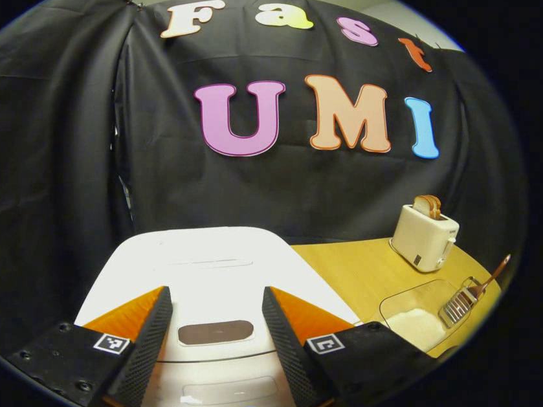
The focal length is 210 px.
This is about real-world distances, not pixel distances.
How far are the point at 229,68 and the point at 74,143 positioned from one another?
1.881 ft

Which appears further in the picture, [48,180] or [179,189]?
[179,189]

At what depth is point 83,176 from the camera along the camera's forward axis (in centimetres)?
40.8

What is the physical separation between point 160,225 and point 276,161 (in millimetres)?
463

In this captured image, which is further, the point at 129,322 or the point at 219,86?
the point at 219,86

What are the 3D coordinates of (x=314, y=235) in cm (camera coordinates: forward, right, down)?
(75.9, 16.6, 13.5)

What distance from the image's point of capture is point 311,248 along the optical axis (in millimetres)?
621

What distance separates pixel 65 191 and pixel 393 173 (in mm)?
1088

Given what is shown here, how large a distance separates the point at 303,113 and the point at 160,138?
1.563ft

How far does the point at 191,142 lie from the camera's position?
60.5 centimetres

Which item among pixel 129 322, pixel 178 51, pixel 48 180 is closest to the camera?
pixel 129 322

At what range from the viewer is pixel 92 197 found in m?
0.442

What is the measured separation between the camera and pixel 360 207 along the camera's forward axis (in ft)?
2.415

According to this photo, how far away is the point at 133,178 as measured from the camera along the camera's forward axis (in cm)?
56.3

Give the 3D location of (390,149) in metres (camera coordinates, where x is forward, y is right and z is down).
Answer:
(0.665, 0.463, -0.218)

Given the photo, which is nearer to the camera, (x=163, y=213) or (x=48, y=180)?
(x=48, y=180)

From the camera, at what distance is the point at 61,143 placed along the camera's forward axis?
0.313 m

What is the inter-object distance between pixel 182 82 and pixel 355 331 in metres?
0.806

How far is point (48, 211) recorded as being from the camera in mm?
288

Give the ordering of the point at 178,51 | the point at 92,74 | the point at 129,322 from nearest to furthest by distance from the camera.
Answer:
1. the point at 129,322
2. the point at 92,74
3. the point at 178,51

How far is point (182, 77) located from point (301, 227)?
0.748 metres

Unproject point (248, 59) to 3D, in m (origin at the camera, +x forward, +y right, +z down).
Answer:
(0.548, -0.037, -0.561)

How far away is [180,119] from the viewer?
1.915ft
